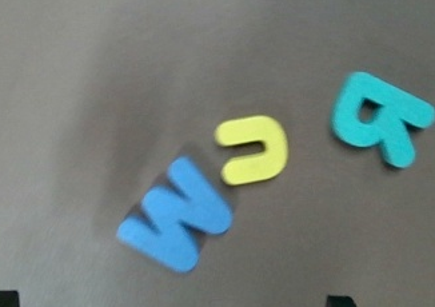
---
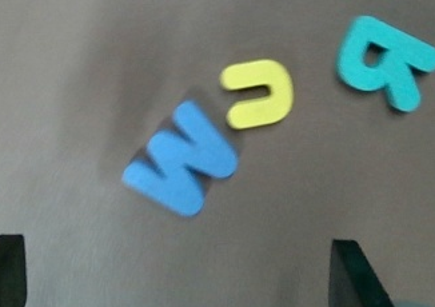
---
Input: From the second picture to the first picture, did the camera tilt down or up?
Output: up
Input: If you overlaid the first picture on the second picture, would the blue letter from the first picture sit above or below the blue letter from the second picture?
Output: below
